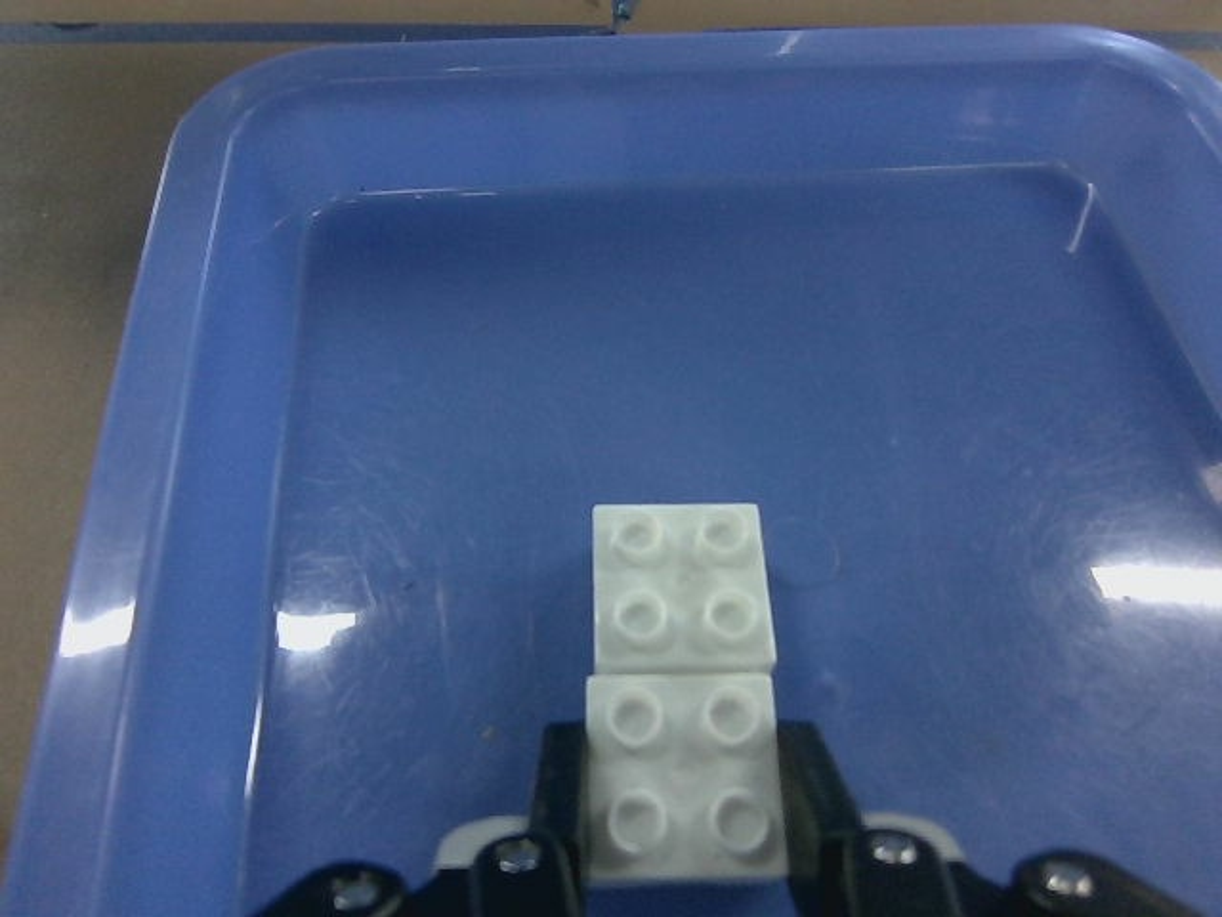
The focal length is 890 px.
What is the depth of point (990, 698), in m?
0.174
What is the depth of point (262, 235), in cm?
21.8
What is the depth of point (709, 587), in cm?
16.2
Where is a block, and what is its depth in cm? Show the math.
Location: (680, 581)
Opposite edges: (593, 589), (765, 587)
Size in the image = sqrt((765 - 593)^2 + (589 - 587)^2) = 172 px
True size: about 3.1 cm
Depth = focal length * true size / size in the image = 890 * 3.1 / 172 = 16.0 cm
